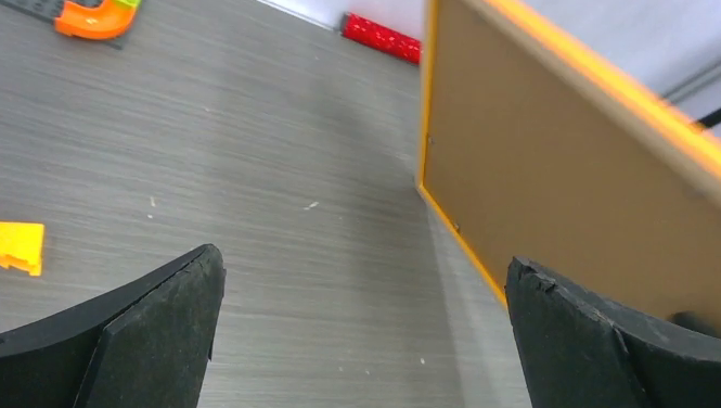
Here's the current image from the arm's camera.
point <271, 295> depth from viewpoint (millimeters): 527
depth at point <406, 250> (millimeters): 644
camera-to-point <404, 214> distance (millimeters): 673
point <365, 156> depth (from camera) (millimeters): 684
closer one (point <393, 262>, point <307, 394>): point <307, 394>
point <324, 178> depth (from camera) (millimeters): 633
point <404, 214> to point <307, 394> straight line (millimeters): 283
